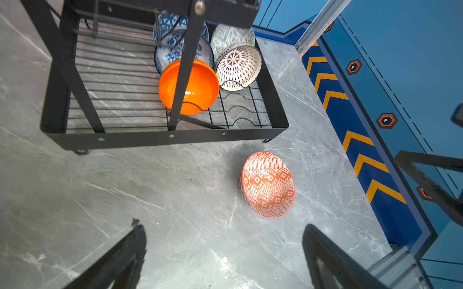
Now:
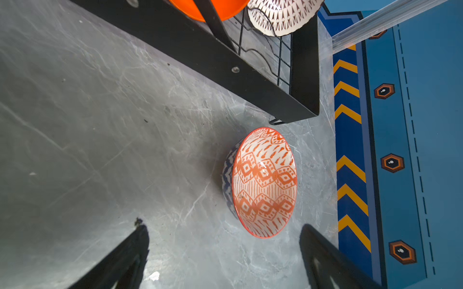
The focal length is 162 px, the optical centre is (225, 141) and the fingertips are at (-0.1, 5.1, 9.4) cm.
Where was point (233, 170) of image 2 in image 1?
[245, 186]
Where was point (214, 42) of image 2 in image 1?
[207, 131]
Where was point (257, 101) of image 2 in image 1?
[246, 138]
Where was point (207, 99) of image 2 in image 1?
[217, 150]
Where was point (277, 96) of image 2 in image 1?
[255, 132]
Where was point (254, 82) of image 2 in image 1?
[238, 133]
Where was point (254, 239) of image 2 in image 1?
[281, 224]
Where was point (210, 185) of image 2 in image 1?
[238, 199]
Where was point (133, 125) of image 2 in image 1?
[186, 184]
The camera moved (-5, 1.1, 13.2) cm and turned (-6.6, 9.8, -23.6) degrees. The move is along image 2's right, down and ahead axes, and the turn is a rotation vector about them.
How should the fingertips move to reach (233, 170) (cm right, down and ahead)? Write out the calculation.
Same point in image 1: (245, 186)
Lens distortion: small
With the camera's turn undone = (245, 186) rotated by (6.6, -9.8, 23.6) degrees = (202, 166)
Disparity in x = 202 - 233 = -31 px
Pixels from centre = 202 - 225 = -23 px
Depth = (focal length * move right - pixels from centre * move ahead) / disparity = (162 * (-5) - (-23) * 13.2) / (-31) = (-810 - (-303.6)) / (-31) = -506.4 / (-31) = 16.3 cm
Right of the camera ~ 0.8 cm
Down from the camera ~ 2.7 cm
Offset = (right, down, depth) - fingertips = (0.8, 2.7, 16.3) - (-0.1, 5.1, 9.4) = (0.9, -2.4, 6.9) cm
Is that point where the fingertips would close? no
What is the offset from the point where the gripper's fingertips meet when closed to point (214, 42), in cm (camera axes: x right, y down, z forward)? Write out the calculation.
Same point in image 1: (207, 131)
Lens distortion: small, but non-square pixels can throw off triangulation
Estimated depth ~ 14.0 cm
Right of the camera ~ -1.0 cm
Down from the camera ~ -8.0 cm
Offset = (right, down, depth) - fingertips = (-1.0, -8.0, 14.0) - (-0.1, 5.1, 9.4) = (-0.9, -13.1, 4.6) cm
Is that point where the fingertips would close? no
